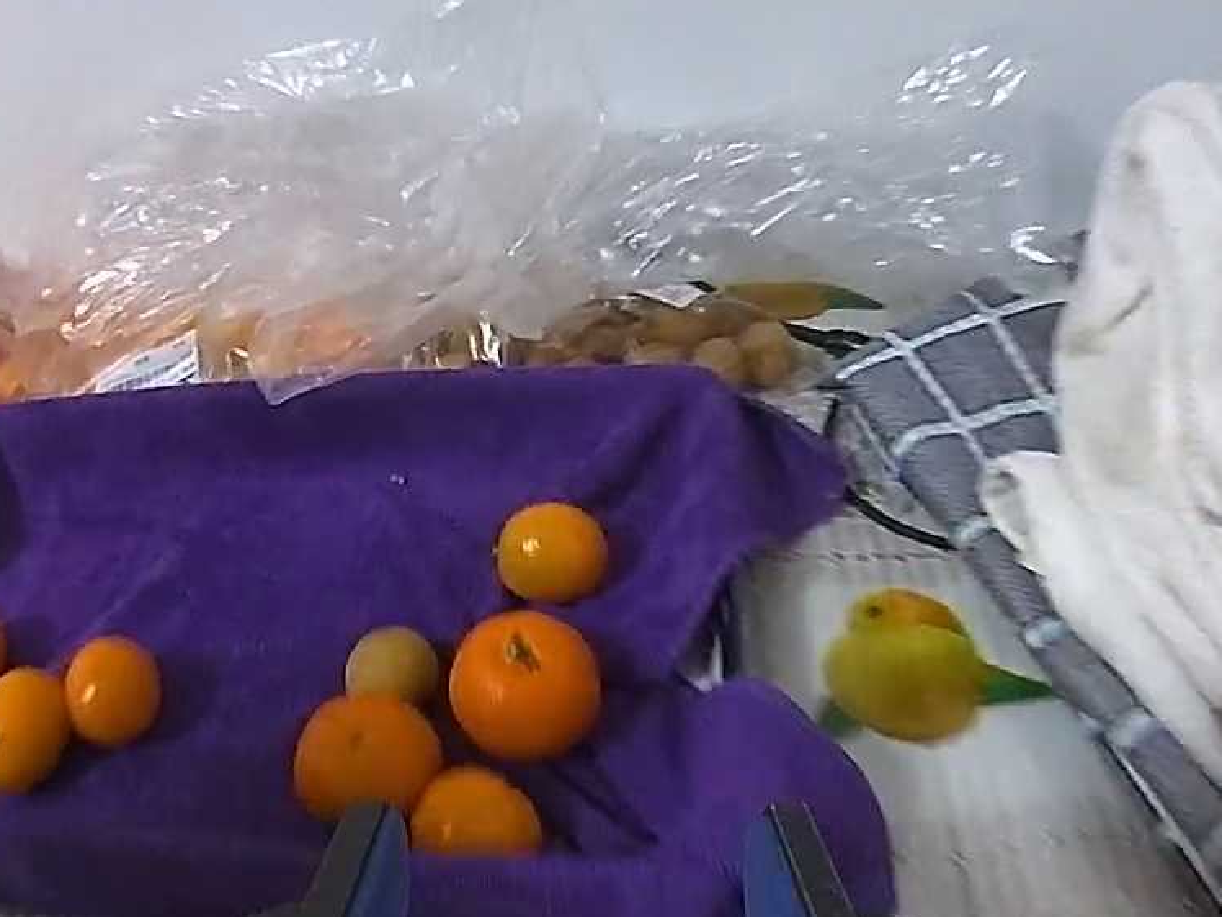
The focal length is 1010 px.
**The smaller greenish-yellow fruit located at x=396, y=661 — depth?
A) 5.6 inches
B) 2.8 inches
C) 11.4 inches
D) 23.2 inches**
C

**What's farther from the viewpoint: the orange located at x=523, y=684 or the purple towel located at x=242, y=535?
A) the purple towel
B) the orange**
A

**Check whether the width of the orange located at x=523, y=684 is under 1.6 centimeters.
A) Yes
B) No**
B

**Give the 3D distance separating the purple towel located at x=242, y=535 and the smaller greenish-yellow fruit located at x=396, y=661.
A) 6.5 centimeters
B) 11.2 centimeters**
B

